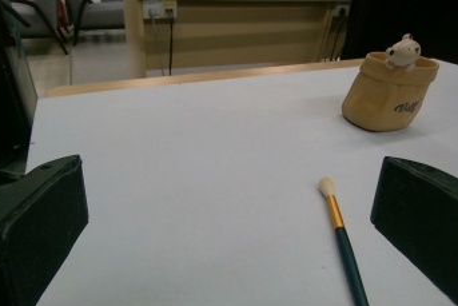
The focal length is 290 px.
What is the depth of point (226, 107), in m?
0.386
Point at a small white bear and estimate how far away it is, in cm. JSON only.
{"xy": [403, 52], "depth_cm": 29.0}
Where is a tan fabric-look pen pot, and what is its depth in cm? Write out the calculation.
Position in the image: (382, 103)
Edges: (358, 75), (420, 105)
Size in pixels = √((420 - 358)² + (105 - 75)²) = 69 px
Real size ≈ 7.7 cm
Depth = focal length × real size / size in pixels = 290 × 7.7 / 69 = 32.4 cm
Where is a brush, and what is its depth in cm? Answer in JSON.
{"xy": [325, 183], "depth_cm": 24.3}
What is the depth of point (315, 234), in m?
0.208
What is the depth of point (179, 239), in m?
0.200
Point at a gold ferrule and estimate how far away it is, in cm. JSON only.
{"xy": [331, 201], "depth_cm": 22.7}
